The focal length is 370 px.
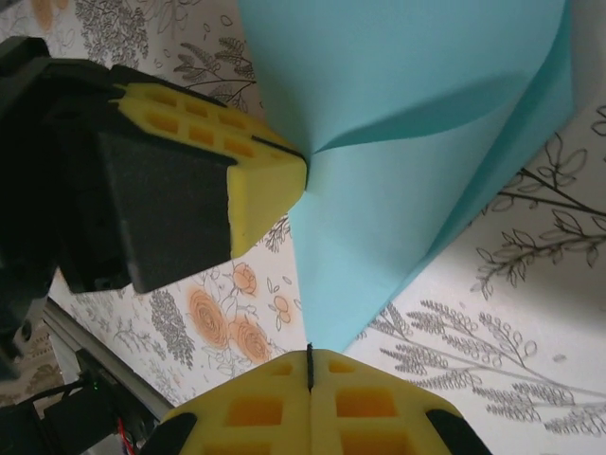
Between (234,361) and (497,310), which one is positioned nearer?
(497,310)

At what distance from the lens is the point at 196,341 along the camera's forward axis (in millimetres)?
247

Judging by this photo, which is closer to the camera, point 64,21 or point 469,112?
point 469,112

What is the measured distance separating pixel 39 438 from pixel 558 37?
0.499m

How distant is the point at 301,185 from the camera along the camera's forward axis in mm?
137

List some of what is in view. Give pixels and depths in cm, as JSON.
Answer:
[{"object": "sheet", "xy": [407, 114], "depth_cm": 10.6}]

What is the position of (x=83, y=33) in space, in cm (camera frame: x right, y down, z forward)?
(-13.9, -12.1, 22.8)

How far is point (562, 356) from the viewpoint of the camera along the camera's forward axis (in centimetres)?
9.7

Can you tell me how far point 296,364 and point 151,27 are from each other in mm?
176

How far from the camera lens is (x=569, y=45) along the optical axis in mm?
78

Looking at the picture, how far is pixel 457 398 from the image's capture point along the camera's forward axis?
123 millimetres

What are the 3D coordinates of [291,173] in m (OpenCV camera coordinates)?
(-0.005, -0.018, 0.126)

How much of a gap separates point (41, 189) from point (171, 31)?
0.109m

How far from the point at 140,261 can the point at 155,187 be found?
1.05 inches

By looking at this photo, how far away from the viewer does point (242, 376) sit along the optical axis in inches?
2.99

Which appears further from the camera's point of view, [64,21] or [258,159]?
[64,21]

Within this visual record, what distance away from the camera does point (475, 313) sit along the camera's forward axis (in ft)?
0.362

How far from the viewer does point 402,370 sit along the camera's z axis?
0.444 feet
